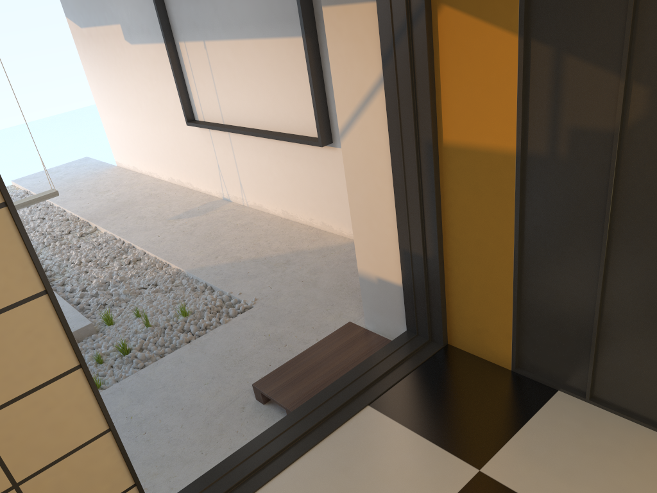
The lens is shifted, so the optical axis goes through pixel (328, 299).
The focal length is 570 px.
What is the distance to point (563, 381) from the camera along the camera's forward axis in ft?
8.07

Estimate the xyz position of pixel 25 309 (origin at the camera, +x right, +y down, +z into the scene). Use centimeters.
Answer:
(-83, 3, 155)

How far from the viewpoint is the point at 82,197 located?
650 cm

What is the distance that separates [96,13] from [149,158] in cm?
155

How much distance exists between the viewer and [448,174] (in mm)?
2394

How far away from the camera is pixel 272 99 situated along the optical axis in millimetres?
4375

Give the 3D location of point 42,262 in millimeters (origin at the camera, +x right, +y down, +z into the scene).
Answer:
(-2558, -339, 5069)

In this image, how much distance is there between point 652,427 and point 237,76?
12.7 ft

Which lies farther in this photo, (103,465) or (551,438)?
(551,438)

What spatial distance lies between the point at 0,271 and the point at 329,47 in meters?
1.76

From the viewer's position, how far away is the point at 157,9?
192 inches

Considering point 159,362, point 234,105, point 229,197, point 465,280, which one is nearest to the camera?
point 465,280

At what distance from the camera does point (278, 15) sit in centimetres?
391

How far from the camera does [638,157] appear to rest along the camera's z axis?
1817 mm

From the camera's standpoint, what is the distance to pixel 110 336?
374 centimetres

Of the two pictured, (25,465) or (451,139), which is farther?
(451,139)

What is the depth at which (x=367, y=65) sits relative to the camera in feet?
8.05

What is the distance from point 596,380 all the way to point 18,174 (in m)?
11.3

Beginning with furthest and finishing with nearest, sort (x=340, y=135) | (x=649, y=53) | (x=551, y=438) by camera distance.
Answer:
(x=340, y=135) → (x=551, y=438) → (x=649, y=53)

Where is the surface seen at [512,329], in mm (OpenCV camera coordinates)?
(816, 131, 2516)

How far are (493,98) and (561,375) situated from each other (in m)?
1.20

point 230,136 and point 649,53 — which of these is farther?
point 230,136

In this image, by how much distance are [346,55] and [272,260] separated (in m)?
2.03
